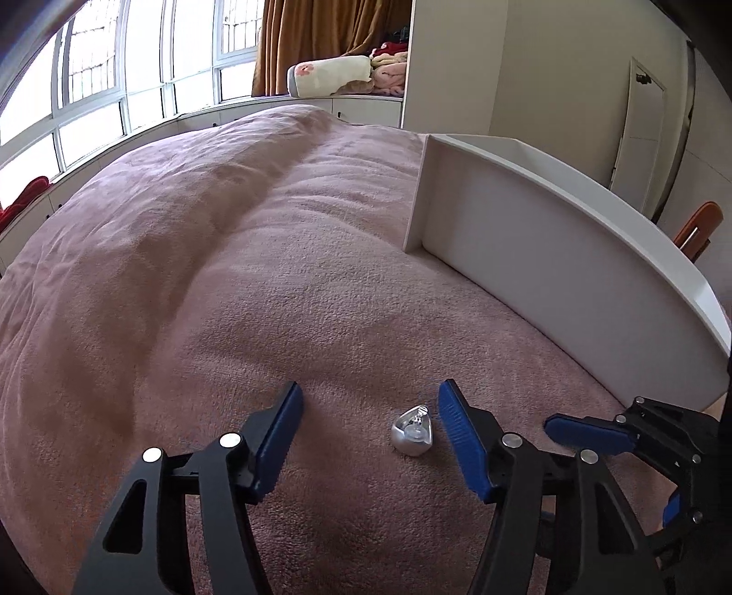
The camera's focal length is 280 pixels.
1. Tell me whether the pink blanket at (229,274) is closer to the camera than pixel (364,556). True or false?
False.
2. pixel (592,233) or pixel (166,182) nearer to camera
pixel (592,233)
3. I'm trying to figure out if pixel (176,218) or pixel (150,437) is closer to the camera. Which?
pixel (150,437)
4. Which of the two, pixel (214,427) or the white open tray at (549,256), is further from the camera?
white open tray at (549,256)
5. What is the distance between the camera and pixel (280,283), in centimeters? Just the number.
15.8
